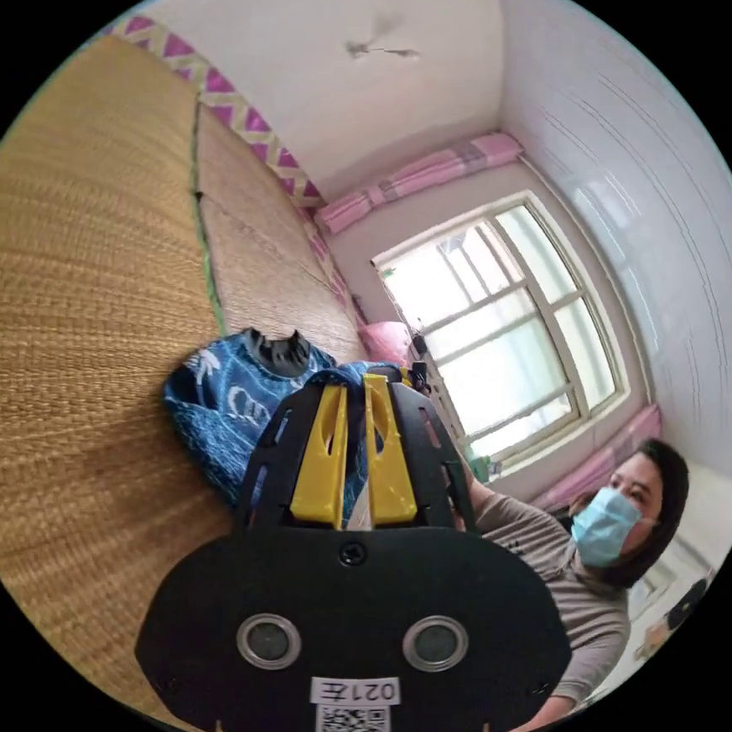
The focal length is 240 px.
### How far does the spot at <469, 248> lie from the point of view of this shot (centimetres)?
about 203.1 cm

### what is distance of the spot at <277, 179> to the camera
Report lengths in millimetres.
about 1505 mm

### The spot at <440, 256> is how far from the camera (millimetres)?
about 2089 mm

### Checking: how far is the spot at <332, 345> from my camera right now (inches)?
about 35.5 in

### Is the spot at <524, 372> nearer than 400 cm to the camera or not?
yes

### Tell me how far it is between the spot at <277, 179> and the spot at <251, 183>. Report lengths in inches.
about 36.0 in

